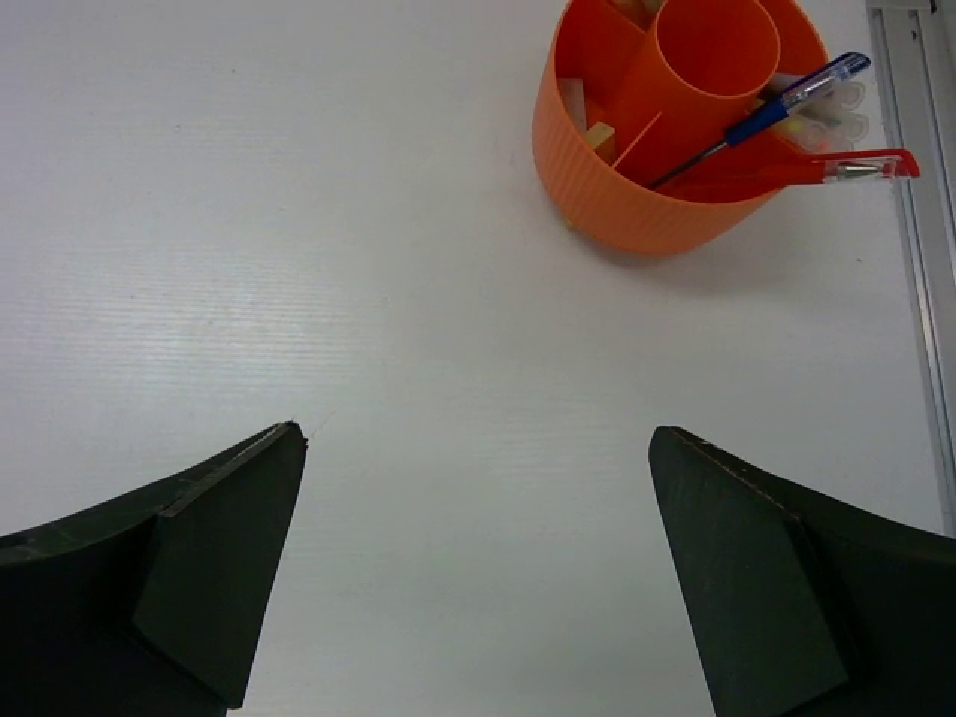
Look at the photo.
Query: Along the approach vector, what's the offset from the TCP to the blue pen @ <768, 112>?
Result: That'd be 0.191 m.
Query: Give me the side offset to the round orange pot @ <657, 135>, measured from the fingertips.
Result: Just about 0.093 m right.
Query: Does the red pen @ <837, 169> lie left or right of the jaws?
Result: Confirmed: right.
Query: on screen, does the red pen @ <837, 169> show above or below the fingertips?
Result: The red pen @ <837, 169> appears above the fingertips in the camera image.
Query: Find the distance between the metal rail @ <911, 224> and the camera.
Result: Maybe 0.407 m.
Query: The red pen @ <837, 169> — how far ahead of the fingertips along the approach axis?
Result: Something like 0.158 m.
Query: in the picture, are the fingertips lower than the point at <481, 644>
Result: No.
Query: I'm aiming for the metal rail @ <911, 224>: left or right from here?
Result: right
